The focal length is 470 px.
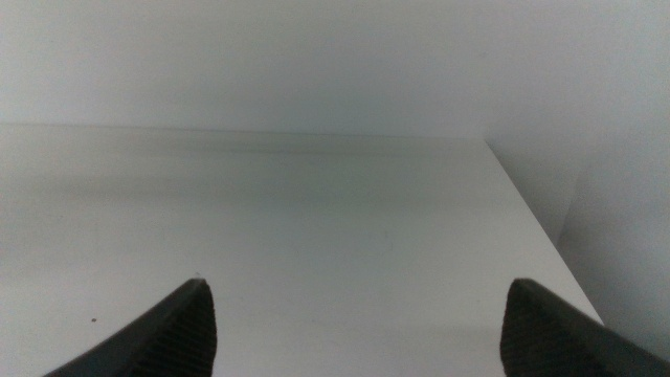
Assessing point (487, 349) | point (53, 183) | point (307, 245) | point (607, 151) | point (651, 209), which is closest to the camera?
point (487, 349)

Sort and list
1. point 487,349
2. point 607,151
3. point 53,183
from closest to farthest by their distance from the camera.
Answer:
point 487,349 → point 53,183 → point 607,151

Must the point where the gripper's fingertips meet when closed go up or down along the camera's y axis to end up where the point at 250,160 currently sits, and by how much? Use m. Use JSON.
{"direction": "up", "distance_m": 0.068}

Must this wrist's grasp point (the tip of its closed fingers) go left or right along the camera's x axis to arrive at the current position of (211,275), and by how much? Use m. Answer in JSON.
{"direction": "left", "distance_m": 0.100}

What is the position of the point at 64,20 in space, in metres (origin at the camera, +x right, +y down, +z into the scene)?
(-0.315, -0.204, 0.567)

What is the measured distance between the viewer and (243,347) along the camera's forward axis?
1.031ft

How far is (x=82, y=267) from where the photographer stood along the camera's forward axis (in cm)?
38.0

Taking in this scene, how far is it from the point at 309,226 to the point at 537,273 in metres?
0.202

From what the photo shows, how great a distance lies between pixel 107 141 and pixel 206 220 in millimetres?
241

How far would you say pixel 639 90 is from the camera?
1.872 feet

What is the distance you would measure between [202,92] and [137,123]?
0.101 metres

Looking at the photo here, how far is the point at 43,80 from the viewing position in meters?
0.605

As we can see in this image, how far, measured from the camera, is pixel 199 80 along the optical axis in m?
0.607

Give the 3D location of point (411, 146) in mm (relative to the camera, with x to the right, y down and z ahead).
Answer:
(112, -60, 628)

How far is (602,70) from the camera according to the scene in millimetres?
603

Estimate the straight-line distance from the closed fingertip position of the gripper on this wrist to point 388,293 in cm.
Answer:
25.6

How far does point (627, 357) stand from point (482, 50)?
1.860 feet

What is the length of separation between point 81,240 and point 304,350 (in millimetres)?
230

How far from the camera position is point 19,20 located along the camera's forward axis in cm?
56.6

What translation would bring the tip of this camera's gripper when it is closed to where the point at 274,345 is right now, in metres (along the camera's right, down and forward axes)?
(-0.043, 0.071, 0.198)

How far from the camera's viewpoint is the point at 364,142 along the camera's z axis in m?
0.632

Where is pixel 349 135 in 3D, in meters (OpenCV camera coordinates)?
(0.029, -0.076, 0.649)

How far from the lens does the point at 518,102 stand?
2.052 feet

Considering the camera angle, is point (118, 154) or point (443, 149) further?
point (443, 149)

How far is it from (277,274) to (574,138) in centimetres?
48.5

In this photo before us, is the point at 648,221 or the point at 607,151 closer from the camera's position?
the point at 648,221
